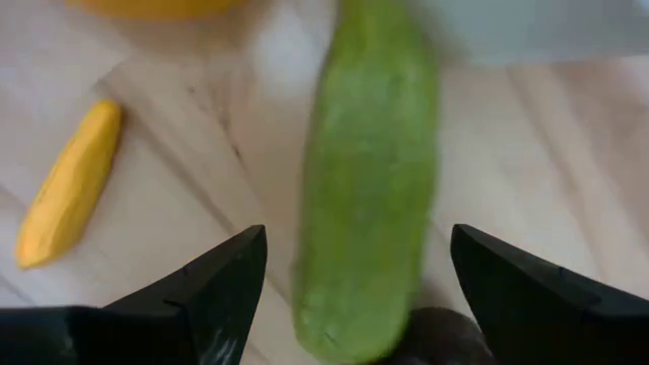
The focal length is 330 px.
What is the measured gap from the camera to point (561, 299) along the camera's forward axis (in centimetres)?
6.1

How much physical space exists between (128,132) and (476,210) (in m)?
0.148

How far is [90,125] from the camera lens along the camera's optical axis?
0.113 meters

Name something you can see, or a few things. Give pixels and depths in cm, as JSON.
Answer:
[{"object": "green vegetable", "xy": [370, 173], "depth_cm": 9.6}]

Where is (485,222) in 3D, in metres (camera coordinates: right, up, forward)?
(0.071, -0.017, 0.148)

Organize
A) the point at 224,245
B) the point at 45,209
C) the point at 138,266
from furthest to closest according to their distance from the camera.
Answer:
1. the point at 138,266
2. the point at 45,209
3. the point at 224,245

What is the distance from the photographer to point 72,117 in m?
0.121

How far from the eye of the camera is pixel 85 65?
4.64 inches

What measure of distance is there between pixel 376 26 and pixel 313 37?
0.035m

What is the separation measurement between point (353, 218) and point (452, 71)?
0.080 meters

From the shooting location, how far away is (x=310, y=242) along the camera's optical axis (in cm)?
10.4

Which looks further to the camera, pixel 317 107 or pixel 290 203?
pixel 290 203

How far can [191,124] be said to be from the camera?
0.413 ft

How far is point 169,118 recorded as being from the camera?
0.125 metres

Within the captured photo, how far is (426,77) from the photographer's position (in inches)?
3.79

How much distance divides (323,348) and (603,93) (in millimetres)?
159

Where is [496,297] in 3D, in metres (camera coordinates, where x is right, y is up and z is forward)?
(0.042, -0.028, 0.081)

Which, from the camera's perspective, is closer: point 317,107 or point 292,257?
point 317,107
